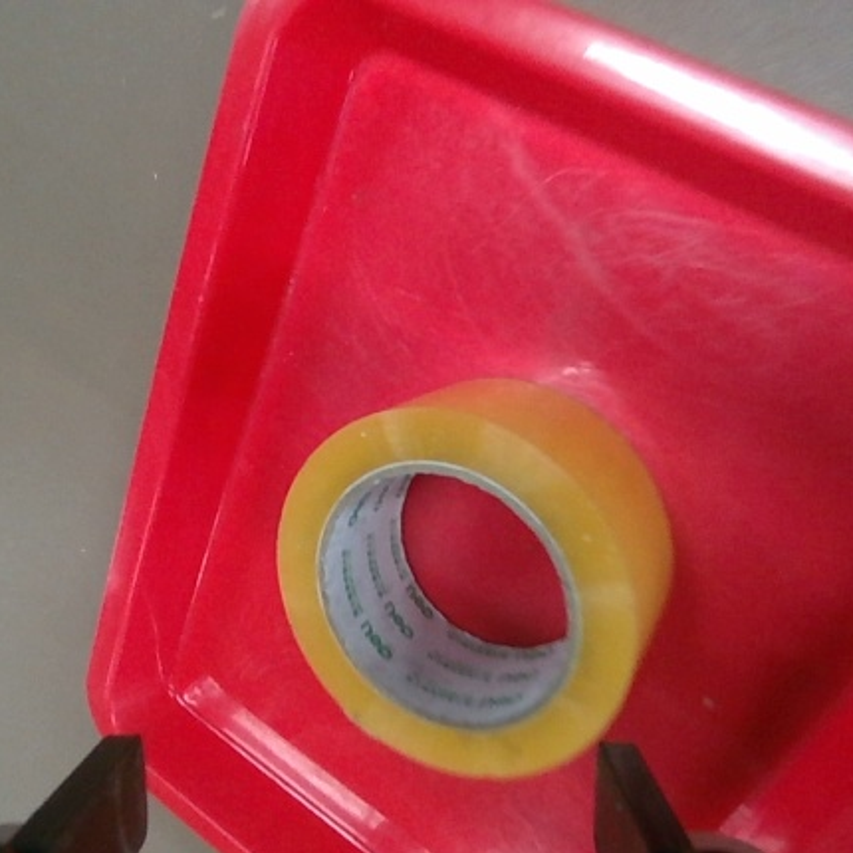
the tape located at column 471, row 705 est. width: 0.120 m
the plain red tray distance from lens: 0.231 m
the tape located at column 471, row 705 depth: 0.235 m
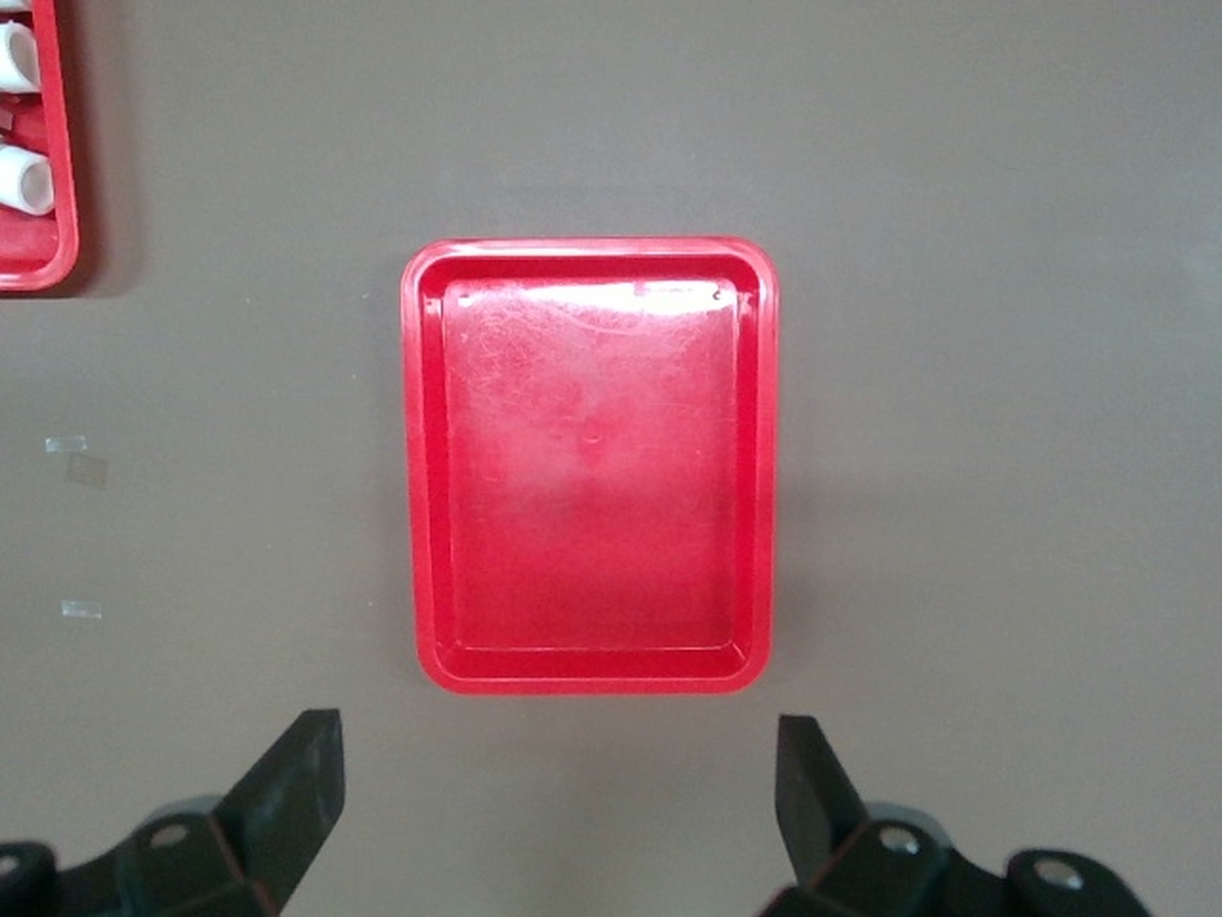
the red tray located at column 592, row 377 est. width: 0.262 m
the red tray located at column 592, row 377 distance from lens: 0.550 m
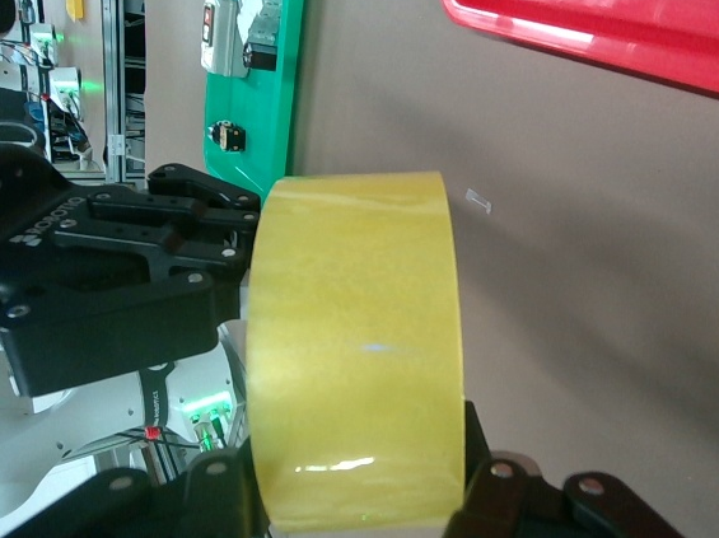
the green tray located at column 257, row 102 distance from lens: 0.680 m
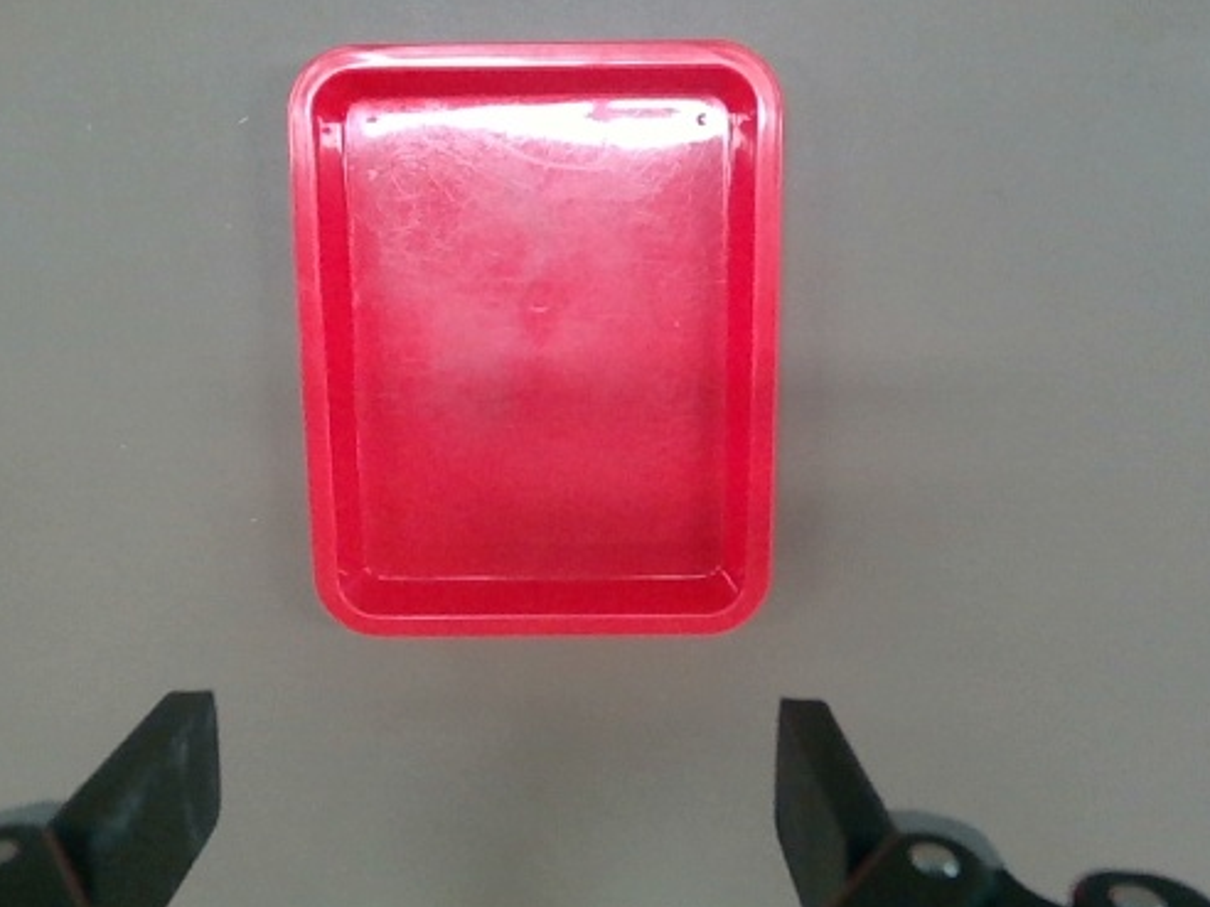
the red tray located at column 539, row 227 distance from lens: 0.543 m
